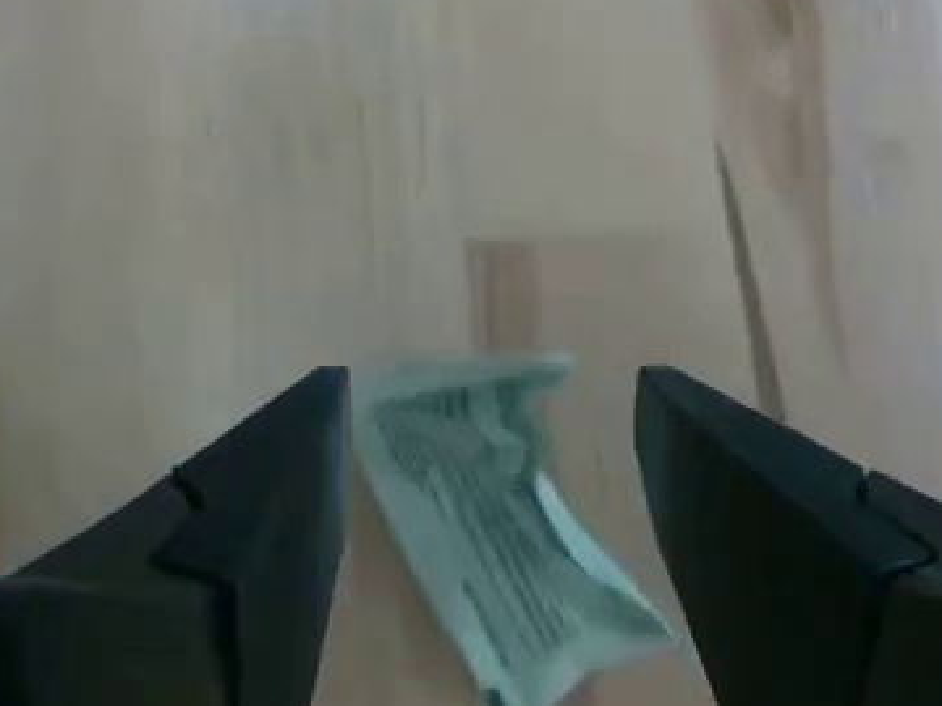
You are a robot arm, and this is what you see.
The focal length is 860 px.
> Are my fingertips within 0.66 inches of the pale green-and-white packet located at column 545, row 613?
Nope.
